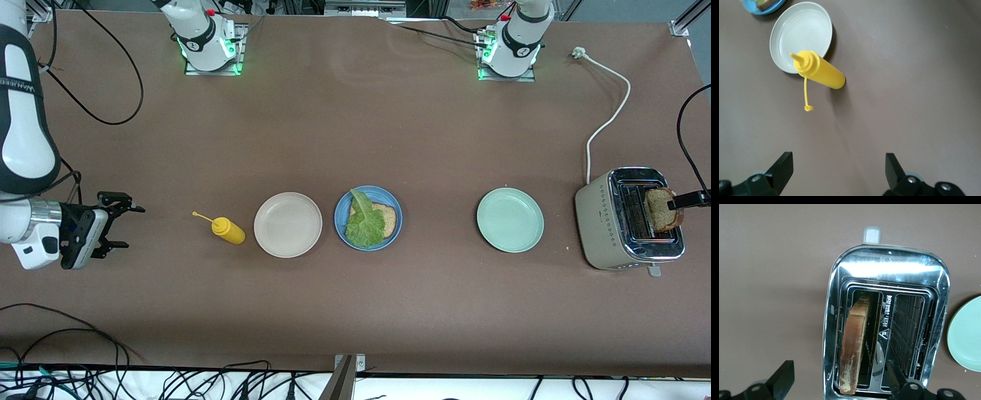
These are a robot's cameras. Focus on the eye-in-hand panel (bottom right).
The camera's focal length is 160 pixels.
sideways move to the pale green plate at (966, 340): right 30 cm
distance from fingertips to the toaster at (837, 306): 7 cm
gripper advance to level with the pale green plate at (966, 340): 22 cm
